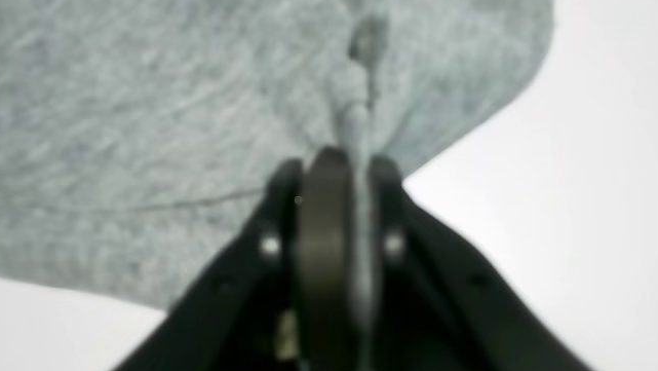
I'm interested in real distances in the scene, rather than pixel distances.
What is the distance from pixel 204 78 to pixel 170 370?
0.249ft

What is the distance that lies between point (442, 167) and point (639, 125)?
0.047 m

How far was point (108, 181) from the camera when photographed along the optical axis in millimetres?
123

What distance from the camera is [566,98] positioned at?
13.0 centimetres

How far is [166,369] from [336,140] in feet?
0.209

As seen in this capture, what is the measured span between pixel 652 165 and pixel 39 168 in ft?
0.445

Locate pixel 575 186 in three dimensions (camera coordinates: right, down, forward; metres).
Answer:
(0.056, 0.000, 0.126)

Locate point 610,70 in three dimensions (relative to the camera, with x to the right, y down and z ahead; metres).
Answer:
(0.066, -0.027, 0.131)

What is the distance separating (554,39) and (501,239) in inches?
1.92

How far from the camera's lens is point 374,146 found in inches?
4.60

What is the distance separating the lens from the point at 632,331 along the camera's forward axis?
4.60 inches

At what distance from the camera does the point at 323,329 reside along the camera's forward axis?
0.094m

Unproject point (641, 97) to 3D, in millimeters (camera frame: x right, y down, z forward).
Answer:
(72, -20, 129)

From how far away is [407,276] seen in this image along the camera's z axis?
3.50 inches

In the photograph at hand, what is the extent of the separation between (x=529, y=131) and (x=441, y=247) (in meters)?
0.053

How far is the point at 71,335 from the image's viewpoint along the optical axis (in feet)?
0.418

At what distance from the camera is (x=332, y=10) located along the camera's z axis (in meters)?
0.126

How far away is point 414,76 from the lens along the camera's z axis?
4.69 inches
